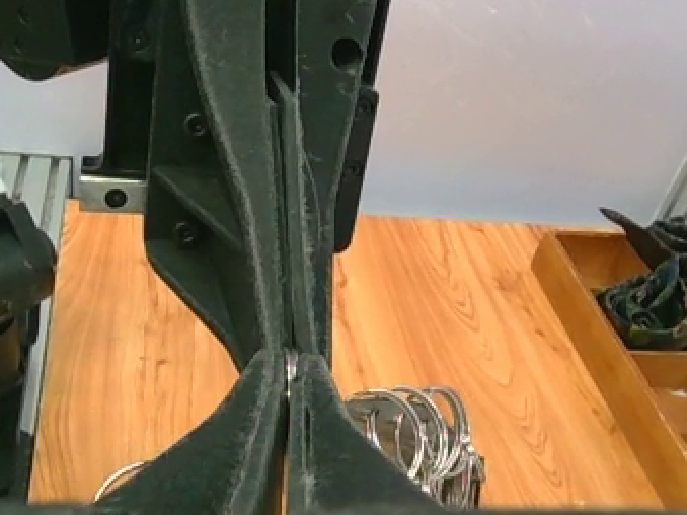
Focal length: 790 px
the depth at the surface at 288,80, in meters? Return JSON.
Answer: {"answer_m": 0.181}
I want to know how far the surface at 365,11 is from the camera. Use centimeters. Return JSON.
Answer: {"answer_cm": 18.3}
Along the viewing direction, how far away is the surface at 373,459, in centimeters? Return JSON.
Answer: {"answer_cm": 9.3}
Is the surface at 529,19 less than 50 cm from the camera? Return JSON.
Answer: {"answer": false}
